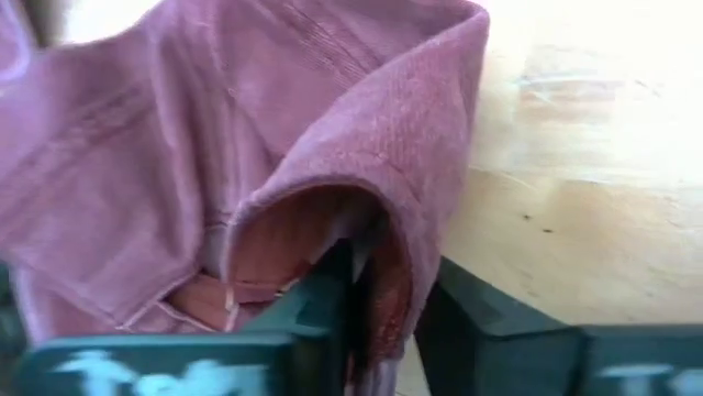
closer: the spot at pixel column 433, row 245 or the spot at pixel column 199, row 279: spot at pixel column 433, row 245
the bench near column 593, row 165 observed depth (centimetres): 9.6
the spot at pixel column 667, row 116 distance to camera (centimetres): 8.7
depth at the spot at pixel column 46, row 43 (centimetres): 19.3
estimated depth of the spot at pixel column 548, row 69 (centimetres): 9.6
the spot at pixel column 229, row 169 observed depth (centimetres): 13.5
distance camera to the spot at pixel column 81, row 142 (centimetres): 13.0
